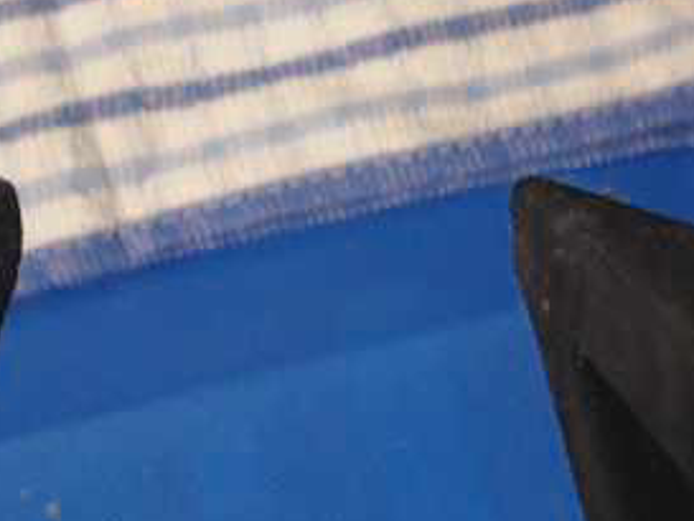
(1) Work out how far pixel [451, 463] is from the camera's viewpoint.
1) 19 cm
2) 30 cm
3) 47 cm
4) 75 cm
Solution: 2
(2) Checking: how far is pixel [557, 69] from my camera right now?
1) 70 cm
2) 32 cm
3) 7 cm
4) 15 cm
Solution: 2
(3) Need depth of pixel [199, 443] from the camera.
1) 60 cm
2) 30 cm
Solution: 2
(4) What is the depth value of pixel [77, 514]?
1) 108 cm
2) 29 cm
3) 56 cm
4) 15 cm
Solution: 2
